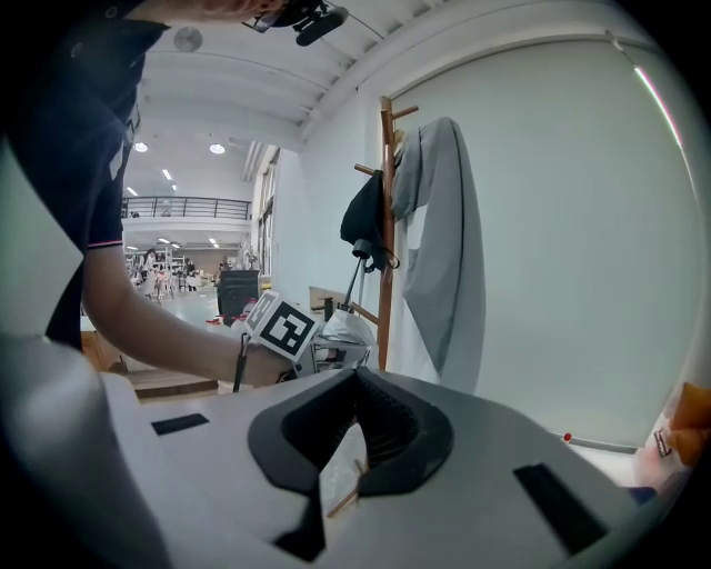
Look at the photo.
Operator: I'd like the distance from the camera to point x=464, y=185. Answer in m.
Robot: 0.187 metres.
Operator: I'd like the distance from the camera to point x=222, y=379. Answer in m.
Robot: 0.171 metres.
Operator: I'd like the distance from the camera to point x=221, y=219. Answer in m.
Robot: 4.256 metres.
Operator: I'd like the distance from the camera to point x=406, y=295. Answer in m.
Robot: 0.218 metres.
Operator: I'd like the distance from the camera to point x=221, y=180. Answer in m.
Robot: 3.833 metres.
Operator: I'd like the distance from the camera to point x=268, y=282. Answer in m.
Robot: 2.827 metres.
